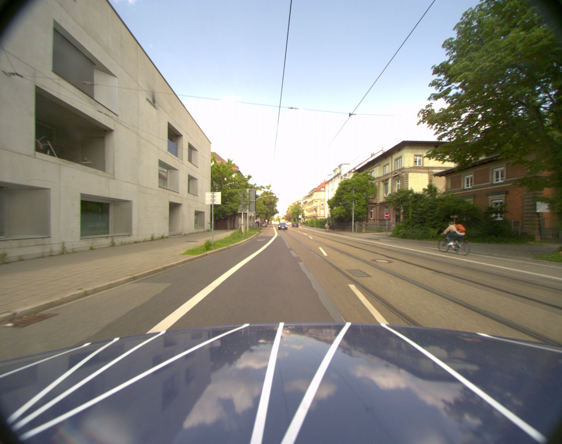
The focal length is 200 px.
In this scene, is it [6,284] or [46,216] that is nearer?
[6,284]

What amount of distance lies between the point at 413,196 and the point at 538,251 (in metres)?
8.83

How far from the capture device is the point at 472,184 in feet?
72.8

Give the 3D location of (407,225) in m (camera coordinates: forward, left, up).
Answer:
(20.10, -12.74, -0.12)

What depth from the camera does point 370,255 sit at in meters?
9.50

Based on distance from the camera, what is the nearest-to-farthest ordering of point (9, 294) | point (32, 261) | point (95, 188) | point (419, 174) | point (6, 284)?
point (9, 294) → point (6, 284) → point (32, 261) → point (95, 188) → point (419, 174)

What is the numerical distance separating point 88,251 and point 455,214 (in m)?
24.5

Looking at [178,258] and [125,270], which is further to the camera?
[178,258]

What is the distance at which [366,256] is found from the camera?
30.3ft

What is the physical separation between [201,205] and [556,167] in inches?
1047

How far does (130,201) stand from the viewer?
39.8ft

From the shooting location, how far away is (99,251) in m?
9.84

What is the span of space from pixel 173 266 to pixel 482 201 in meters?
25.9

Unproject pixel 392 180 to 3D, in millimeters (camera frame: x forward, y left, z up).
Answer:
(31315, -17589, 6932)

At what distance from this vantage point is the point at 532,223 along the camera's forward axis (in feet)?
49.4

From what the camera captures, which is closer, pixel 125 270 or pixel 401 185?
pixel 125 270

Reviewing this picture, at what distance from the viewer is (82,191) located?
916 cm

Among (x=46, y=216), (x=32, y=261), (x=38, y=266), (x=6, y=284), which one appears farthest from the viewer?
(x=46, y=216)

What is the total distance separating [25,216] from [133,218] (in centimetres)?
515

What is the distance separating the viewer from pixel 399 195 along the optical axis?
20.9 meters

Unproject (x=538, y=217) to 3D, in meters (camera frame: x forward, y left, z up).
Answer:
(14.97, -19.47, 0.50)

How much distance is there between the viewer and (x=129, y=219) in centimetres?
1217

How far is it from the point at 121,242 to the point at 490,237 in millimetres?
25933
